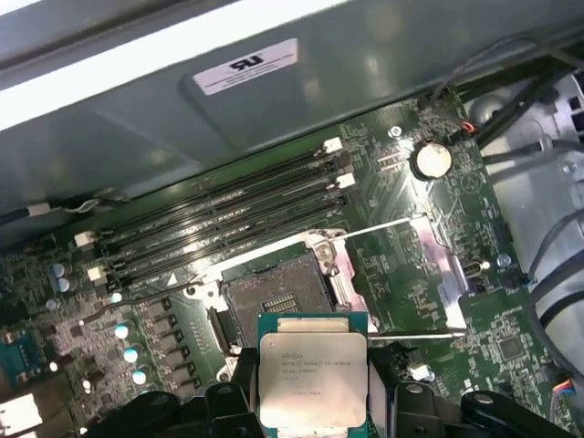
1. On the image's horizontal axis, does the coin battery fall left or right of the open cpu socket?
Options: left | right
right
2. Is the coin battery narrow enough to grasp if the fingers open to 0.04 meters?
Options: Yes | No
Yes
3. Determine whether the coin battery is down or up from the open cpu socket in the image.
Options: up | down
up
